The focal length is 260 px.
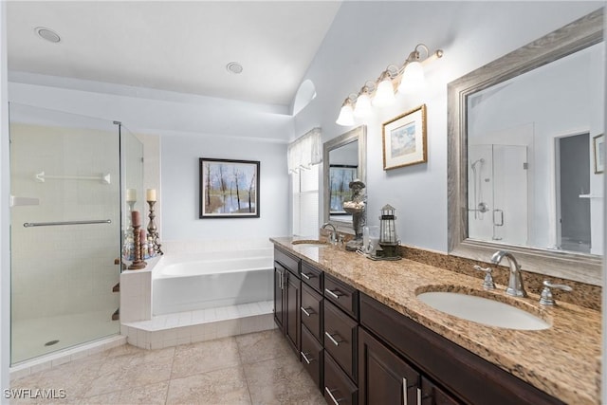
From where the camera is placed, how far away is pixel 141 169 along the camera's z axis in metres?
3.37

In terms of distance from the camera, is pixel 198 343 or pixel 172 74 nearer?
pixel 198 343

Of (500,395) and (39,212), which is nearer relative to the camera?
(500,395)

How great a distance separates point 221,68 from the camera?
122 inches

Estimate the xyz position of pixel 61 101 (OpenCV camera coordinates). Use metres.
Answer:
(-2.73, -1.13, 2.96)

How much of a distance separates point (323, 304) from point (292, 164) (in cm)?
231

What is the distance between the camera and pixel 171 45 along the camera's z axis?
2719mm

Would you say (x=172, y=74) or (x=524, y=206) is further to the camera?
(x=172, y=74)

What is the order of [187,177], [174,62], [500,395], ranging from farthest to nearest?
[187,177], [174,62], [500,395]

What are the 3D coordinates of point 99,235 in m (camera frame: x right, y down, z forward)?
(-2.12, 0.34, 2.72)

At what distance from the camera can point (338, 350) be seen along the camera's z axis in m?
1.36

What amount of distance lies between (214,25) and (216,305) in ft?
9.21

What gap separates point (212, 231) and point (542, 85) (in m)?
3.62

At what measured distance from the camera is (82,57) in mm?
2789

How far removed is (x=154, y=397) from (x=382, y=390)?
1575mm

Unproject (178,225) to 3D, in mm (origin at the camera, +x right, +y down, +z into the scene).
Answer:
(-1704, 311, 3592)

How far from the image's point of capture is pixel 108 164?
2744 millimetres

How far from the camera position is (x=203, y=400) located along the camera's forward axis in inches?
66.7

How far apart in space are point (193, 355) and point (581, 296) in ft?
8.14

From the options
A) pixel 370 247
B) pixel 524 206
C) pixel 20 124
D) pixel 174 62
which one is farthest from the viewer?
pixel 174 62

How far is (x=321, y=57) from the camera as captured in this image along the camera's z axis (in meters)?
2.78

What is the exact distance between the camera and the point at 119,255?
104 inches

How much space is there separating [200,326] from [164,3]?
287 cm
